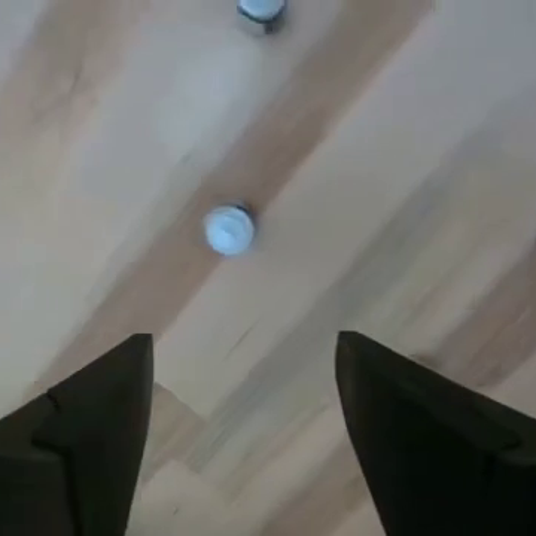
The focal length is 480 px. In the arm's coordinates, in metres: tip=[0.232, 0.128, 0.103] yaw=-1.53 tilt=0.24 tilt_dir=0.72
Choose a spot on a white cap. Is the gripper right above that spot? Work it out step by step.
White cap: pixel (228, 222)
Going straight down, the gripper lands at: (265, 276)
Gap right in the picture ≈ -0.015 m
Gap up in the picture ≈ 0.025 m
Picture right, in the arm's axes = (cos(yaw), sin(yaw)) = (cos(-1.53), sin(-1.53)) = (0.041, -0.999)
Picture up, in the arm's axes = (-sin(yaw), cos(yaw)) = (0.999, 0.041)
Move = gap right × picture right + gap up × picture up = -0.015 × (0.041, -0.999) + 0.025 × (0.999, 0.041) = (0.024, 0.016) m
Target = tip + move = (0.232, 0.128) + (0.024, 0.016) = (0.256, 0.144) m
Distance to move = √(0.024² + 0.016²) = 0.029 m
Lined up (within 0.02 m)? 0.029 ≥ 0.02, so no
